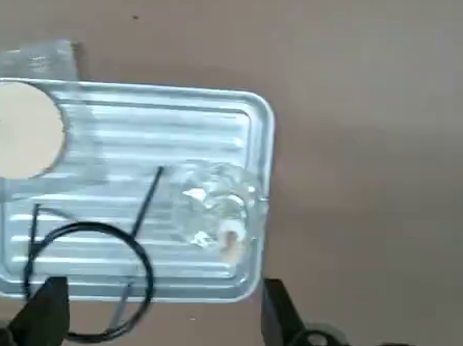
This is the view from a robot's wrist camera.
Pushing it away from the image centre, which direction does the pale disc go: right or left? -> left
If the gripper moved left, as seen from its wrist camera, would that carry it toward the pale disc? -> yes
